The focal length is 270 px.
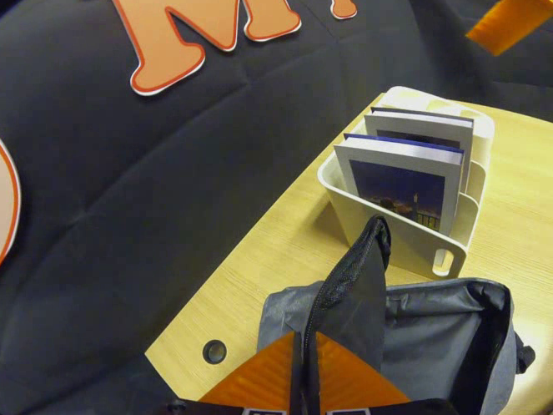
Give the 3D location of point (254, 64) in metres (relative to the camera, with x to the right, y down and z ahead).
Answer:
(-0.044, -0.292, 0.417)

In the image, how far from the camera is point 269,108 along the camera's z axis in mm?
498

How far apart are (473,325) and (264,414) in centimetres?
39.4

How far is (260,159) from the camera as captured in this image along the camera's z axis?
1.778 feet

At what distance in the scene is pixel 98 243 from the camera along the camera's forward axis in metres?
0.322

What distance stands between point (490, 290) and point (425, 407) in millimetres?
351

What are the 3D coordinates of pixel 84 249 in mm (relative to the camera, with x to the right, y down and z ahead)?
(-276, 60, 305)

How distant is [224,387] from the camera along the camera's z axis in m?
0.080

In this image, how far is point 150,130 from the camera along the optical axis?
331mm

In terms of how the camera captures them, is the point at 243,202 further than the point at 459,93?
No

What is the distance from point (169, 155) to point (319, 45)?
0.448 meters

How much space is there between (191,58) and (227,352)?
565mm

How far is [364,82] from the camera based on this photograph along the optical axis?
71.4cm

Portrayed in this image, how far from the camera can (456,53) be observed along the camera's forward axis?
2.511 ft

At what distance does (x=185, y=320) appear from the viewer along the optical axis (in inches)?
20.09

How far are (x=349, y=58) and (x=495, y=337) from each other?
0.784 metres

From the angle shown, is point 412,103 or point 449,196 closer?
point 449,196

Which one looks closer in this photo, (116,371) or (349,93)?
(116,371)

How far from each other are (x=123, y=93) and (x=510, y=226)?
69.1cm

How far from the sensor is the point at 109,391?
0.377 meters

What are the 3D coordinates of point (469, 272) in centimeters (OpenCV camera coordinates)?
(32.9, 12.1, 35.7)

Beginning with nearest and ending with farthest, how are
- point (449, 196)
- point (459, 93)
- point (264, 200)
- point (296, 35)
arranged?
point (449, 196) → point (296, 35) → point (264, 200) → point (459, 93)

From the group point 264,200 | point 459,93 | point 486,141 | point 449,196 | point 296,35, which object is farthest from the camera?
point 459,93
